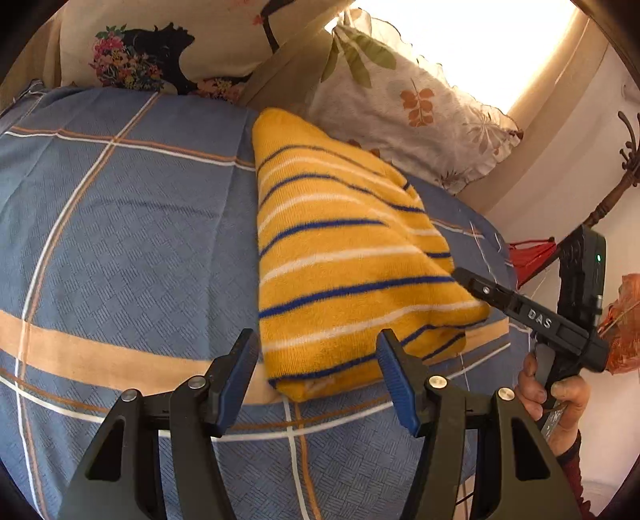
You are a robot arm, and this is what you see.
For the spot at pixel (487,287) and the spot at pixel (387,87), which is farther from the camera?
spot at pixel (387,87)
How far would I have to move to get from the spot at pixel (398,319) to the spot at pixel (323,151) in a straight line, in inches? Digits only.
6
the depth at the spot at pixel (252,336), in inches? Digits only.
4
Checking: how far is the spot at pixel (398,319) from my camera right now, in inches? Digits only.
6
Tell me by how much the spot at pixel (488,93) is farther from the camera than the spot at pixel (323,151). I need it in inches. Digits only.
5
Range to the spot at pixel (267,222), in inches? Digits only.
6
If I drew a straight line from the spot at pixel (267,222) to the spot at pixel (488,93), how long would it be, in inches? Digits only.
21
